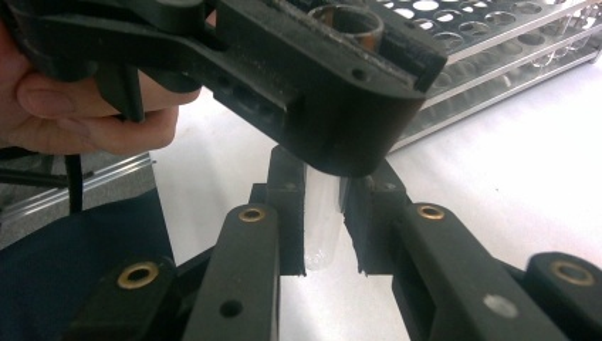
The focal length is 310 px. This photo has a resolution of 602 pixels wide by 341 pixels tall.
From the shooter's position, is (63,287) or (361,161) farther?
(63,287)

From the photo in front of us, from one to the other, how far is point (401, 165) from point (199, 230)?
15.3 cm

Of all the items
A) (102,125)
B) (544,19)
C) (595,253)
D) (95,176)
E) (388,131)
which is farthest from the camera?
(95,176)

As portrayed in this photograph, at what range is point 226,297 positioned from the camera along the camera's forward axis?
0.184 ft

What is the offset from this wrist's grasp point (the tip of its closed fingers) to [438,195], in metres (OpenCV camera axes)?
(0.085, 0.011, 0.098)

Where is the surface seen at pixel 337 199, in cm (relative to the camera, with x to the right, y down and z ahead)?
(1.3, 1.0, 10.5)

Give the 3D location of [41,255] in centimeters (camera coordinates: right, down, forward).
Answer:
(-22.6, 7.4, 26.7)

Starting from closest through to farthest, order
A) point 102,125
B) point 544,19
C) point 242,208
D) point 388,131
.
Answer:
point 388,131 → point 242,208 → point 102,125 → point 544,19

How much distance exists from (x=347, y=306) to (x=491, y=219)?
10.8cm

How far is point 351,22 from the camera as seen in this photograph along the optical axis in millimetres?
60

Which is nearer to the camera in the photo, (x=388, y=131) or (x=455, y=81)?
(x=388, y=131)

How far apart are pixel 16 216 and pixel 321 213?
1.446 m

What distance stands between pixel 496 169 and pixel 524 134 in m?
0.047

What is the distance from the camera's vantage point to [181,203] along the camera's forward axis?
0.232 meters

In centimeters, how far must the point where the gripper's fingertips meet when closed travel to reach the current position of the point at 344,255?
9.3

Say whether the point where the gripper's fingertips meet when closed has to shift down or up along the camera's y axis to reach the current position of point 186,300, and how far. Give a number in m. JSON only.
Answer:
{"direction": "down", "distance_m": 0.024}

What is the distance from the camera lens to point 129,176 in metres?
1.184

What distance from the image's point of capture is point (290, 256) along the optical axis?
0.298 ft

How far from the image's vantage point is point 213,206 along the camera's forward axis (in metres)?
0.227

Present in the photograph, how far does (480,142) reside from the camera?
23.6 centimetres

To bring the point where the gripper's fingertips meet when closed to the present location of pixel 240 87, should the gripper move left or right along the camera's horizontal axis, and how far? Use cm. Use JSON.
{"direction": "left", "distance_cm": 1.9}

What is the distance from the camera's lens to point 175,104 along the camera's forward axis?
121 millimetres

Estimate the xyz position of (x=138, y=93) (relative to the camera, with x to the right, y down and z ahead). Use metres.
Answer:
(-0.043, -0.021, 0.082)

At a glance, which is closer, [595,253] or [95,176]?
[595,253]

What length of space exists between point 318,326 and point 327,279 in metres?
0.026

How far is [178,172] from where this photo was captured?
0.832ft

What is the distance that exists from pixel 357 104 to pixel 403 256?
5.4 cm
